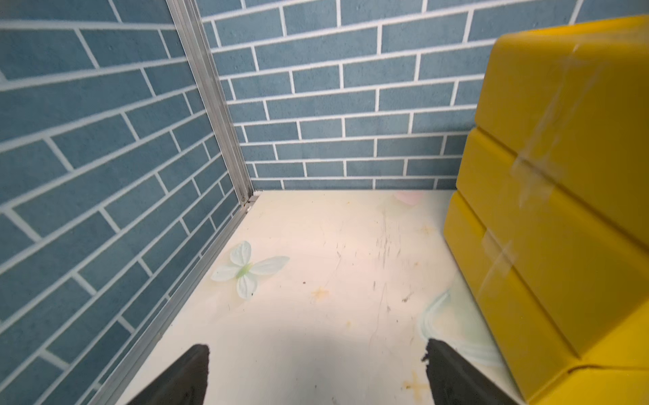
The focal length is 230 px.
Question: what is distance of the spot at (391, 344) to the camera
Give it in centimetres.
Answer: Seen from the camera, the spot at (391, 344) lies at a depth of 23.9 cm.

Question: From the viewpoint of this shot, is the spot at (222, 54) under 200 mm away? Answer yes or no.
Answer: No

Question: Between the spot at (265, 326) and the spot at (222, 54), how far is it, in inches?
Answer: Measured in 3D, the distance from the spot at (222, 54) to the spot at (265, 326) is 18.0 in.

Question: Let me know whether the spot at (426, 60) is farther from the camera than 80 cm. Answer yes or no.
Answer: No

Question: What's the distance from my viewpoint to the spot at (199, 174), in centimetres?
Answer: In this image, the depth of the spot at (199, 174) is roughly 43.7 cm.

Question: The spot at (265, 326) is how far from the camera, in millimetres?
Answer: The distance from the camera to the spot at (265, 326) is 270 mm.

